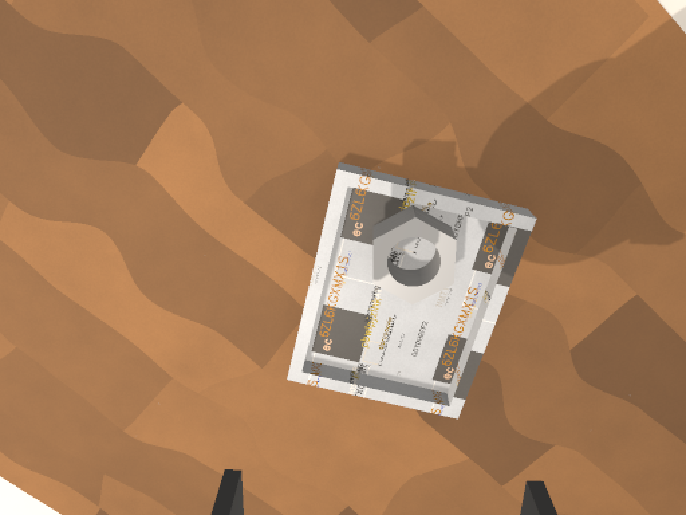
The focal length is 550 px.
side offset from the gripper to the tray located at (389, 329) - 0.009 metres right
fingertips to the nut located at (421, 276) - 0.107 metres
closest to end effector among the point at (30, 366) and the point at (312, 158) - The point at (312, 158)
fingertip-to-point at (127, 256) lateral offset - 0.107 metres left
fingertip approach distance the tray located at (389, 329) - 0.114 metres
